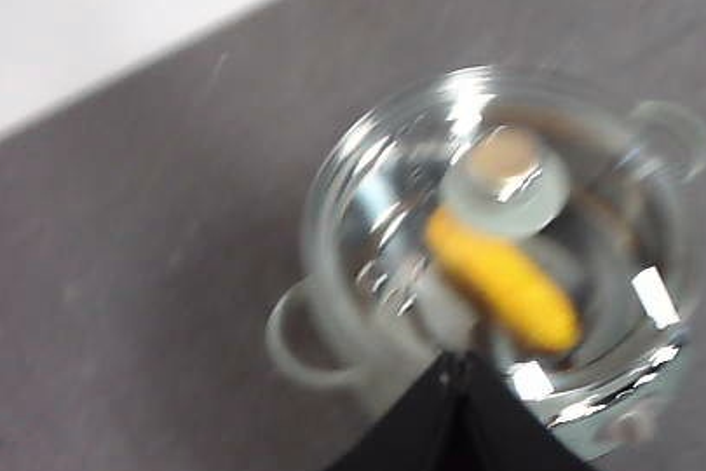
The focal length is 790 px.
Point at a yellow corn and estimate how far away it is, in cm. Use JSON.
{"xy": [501, 285], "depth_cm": 49.1}
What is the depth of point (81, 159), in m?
0.70
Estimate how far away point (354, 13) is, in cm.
78.8
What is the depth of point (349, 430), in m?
0.55
